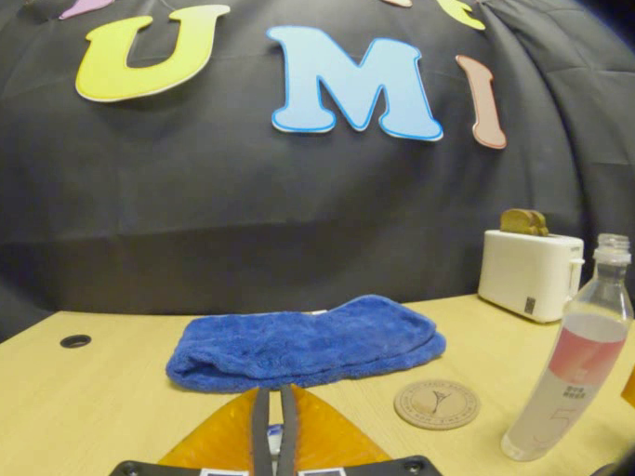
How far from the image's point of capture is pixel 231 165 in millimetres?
519

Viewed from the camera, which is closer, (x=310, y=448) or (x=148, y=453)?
(x=310, y=448)

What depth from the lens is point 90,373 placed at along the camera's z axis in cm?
26.7

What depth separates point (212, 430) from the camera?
0.082m

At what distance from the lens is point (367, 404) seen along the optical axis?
26.8 centimetres

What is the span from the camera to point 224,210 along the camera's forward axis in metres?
0.520

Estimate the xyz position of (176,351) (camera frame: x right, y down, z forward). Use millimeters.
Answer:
(-176, 164, 319)

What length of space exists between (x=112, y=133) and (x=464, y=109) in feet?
2.676

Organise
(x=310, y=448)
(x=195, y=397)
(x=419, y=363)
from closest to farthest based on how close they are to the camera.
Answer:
1. (x=310, y=448)
2. (x=195, y=397)
3. (x=419, y=363)

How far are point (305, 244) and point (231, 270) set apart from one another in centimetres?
15.2

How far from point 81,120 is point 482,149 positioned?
36.61 inches

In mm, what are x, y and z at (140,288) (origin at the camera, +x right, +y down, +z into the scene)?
(-339, 108, 492)

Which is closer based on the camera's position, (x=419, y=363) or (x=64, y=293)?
(x=419, y=363)

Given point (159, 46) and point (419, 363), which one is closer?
point (419, 363)

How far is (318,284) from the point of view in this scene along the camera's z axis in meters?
0.581

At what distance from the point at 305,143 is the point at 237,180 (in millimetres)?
155

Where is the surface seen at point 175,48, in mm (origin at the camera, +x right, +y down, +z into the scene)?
(-276, -469, 457)

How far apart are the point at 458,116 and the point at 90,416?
931mm

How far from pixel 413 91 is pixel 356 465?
74.2cm

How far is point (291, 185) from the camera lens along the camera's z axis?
55.0 cm

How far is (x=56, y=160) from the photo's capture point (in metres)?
0.404

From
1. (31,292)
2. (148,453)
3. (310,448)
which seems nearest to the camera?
(310,448)

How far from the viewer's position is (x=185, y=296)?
0.517m
